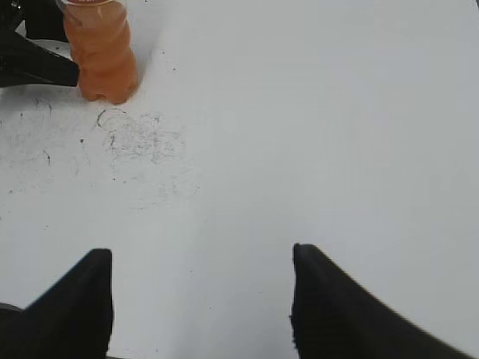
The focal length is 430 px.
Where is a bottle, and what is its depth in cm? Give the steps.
Pixel: (101, 52)
Edge pixels: (71, 56), (130, 41)
Size in pixels = √((130 − 71)² + (56 − 41)²) = 61 px
True size ≈ 5.5 cm
Distance from the camera = focal length × true size / size in pixels = 430 × 5.5 / 61 = 38.8 cm
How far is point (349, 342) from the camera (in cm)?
8.1
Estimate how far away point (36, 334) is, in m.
0.078
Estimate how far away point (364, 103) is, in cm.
44.6
